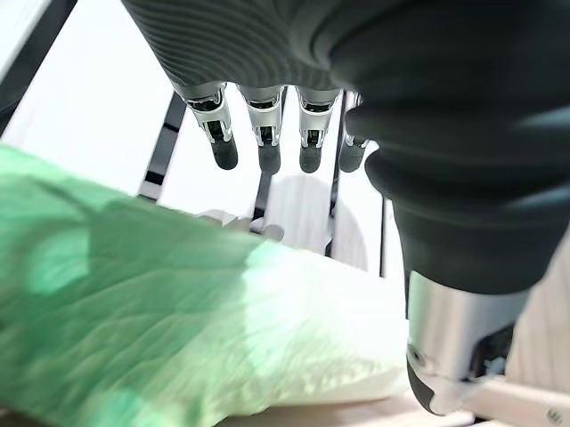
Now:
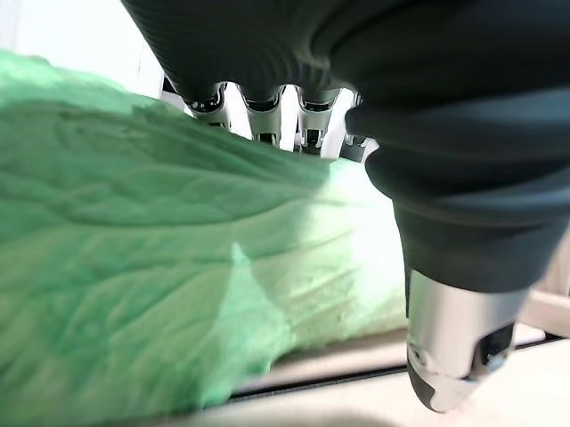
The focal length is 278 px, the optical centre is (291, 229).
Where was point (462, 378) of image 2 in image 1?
on the gripper
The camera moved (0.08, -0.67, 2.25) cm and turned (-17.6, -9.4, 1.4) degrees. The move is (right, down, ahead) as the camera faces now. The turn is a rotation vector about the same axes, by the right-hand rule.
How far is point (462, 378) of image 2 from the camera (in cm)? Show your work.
Match in image 1: it moves with the camera, so can't triangulate
Depth by eye ≈ 8.1 cm
